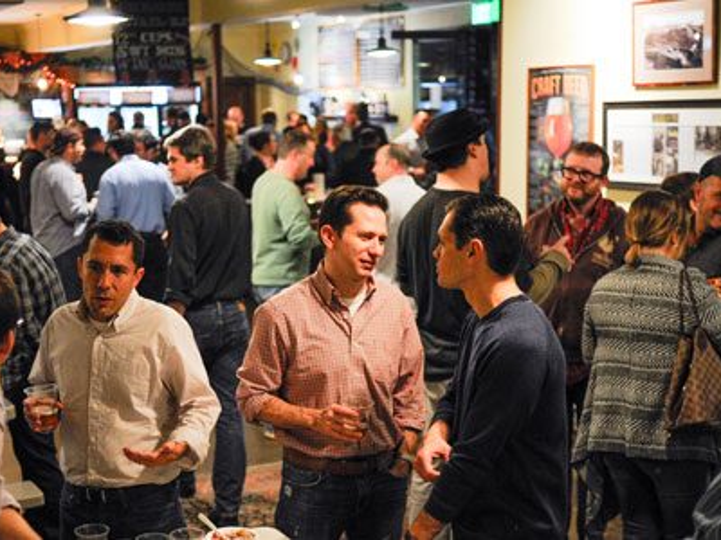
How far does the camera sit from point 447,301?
4320mm

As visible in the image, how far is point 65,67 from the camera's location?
20.2 meters

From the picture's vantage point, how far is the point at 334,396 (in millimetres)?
3283

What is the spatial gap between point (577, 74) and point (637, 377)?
11.6ft

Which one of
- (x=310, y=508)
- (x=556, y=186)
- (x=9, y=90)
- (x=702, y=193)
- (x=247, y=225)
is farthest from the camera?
(x=9, y=90)

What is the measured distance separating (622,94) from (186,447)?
451 centimetres

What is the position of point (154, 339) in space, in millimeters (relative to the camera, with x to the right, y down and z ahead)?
(-594, 200, 3372)

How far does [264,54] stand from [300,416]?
17522 mm

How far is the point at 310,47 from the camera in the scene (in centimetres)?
1973

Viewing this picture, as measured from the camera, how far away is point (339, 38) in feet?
61.8

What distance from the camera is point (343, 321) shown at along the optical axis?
131 inches

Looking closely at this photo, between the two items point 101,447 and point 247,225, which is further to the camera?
point 247,225

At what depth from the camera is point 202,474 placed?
6.16 m

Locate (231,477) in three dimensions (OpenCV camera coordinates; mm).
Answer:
(-571, 922, 5196)

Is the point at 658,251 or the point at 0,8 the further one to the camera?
the point at 0,8

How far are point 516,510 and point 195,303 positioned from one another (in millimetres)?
2892

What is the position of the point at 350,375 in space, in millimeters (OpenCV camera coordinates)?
(-28, 295, 3296)

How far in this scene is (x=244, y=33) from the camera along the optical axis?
68.1 feet

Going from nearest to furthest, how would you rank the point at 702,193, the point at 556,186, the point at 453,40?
the point at 702,193, the point at 556,186, the point at 453,40

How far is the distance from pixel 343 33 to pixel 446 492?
1641 centimetres

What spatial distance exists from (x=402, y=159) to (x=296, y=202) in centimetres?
70

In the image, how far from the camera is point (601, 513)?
433 centimetres
